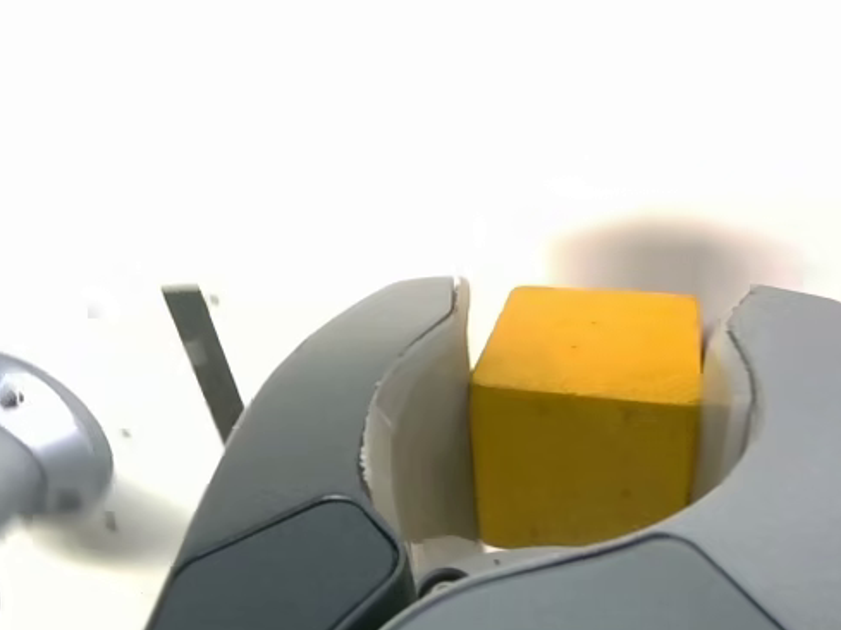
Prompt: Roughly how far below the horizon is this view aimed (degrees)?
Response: 61 degrees.

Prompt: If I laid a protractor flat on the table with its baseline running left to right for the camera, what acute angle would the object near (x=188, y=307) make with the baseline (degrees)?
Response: 78 degrees.

